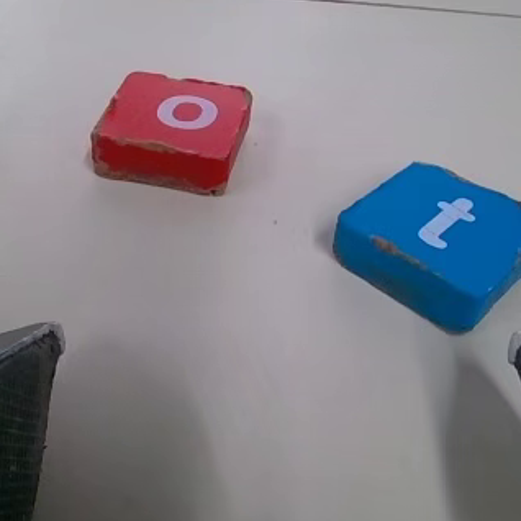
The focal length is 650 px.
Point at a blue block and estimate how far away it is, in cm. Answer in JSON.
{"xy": [443, 243], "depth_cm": 11.7}
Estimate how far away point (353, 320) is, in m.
0.120
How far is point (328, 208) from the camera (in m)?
0.139
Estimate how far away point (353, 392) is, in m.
0.109
